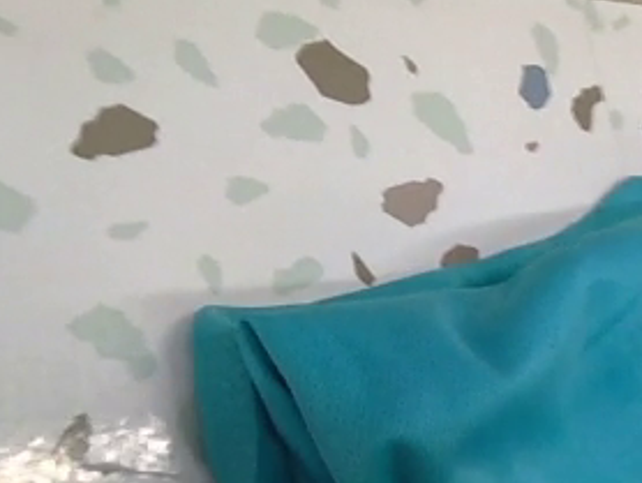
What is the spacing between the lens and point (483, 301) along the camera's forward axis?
20.4 cm

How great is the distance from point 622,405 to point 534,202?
7.2 centimetres

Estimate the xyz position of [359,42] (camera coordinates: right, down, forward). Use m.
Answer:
(0.011, -0.052, 0.250)

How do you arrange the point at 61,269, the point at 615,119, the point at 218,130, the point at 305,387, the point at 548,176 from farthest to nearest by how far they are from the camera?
the point at 615,119
the point at 548,176
the point at 218,130
the point at 61,269
the point at 305,387

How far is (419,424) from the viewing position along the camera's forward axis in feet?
0.57

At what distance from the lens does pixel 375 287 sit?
22.7 cm

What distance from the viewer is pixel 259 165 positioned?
0.737 feet

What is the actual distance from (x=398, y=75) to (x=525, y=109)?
0.04m

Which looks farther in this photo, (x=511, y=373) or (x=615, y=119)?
(x=615, y=119)

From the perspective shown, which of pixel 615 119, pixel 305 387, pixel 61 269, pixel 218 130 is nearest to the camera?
pixel 305 387

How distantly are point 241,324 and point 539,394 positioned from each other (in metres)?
0.07

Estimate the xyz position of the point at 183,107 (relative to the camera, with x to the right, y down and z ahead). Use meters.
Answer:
(-0.030, -0.030, 0.220)

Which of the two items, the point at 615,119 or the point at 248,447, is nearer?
the point at 248,447

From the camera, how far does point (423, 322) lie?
0.19 metres

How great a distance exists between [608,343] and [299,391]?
8.5 centimetres

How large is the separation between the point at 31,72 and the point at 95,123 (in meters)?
0.01

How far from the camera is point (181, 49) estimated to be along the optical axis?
0.22 m

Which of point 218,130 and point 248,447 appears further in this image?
point 218,130

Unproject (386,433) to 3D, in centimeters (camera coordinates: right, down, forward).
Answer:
(1.2, 3.7, 17.1)

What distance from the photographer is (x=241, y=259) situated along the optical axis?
0.21m

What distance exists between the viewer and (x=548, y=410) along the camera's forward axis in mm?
197

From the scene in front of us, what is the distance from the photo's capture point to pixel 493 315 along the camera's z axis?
20.1cm
